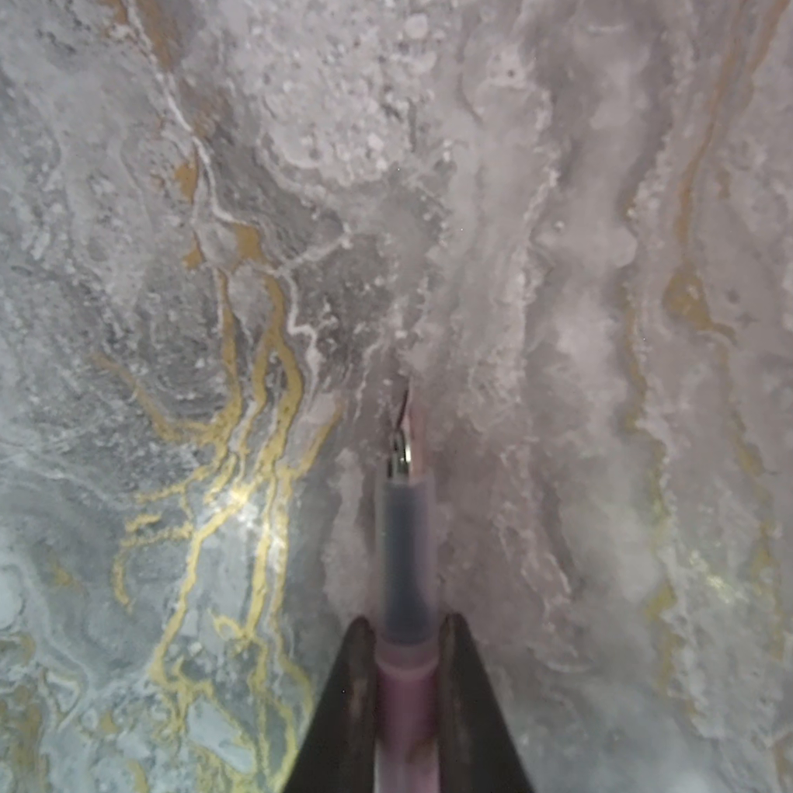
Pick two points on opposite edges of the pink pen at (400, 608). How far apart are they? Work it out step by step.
Actual span ≈ 1.1 cm
Edges: (378, 608), (438, 608)
Span in the image = 438 − 378 = 60 px
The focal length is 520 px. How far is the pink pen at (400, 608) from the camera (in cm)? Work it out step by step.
Distance from the camera = focal length × actual span / span in the image = 520 × 1.1 / 60 = 9.5 cm
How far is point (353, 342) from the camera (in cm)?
9.4
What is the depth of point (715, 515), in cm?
9.4
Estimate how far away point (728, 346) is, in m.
0.092
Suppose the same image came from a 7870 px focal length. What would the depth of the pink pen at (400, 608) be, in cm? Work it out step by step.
Distance from the camera = focal length × actual span / span in the image = 7870 × 1.1 / 60 = 144.3 cm
